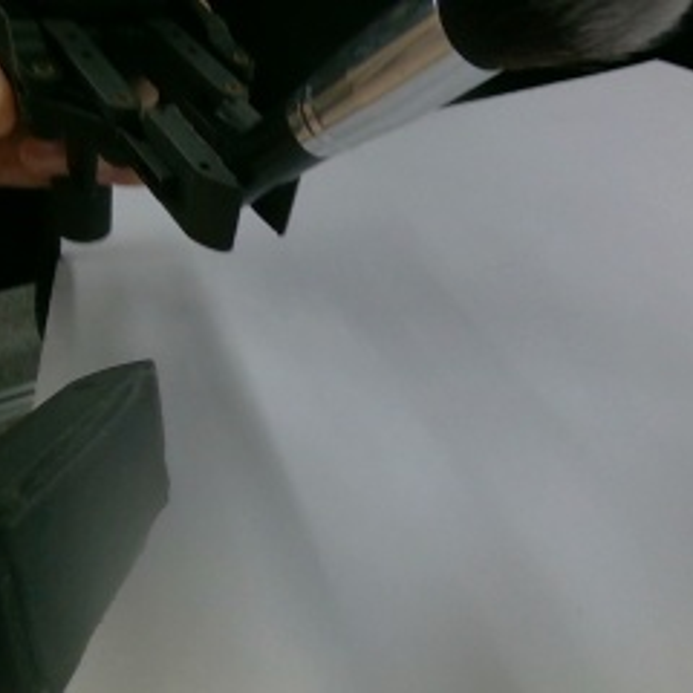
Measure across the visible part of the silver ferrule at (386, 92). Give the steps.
Actual size ≈ 1.9 cm
Opposite edges: (355, 40), (404, 122)
Size in pixels = sqrt((404 - 355)^2 + (122 - 40)^2) = 96 px
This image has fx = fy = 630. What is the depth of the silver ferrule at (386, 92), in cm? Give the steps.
Distance = focal length * actual size / size in pixels = 630 * 1.9 / 96 = 12.5 cm
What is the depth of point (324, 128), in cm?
14.5
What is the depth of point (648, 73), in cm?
53.0
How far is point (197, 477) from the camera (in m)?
0.237
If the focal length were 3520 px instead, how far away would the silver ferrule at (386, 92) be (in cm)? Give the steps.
Distance = focal length * actual size / size in pixels = 3520 * 1.9 / 96 = 69.7 cm
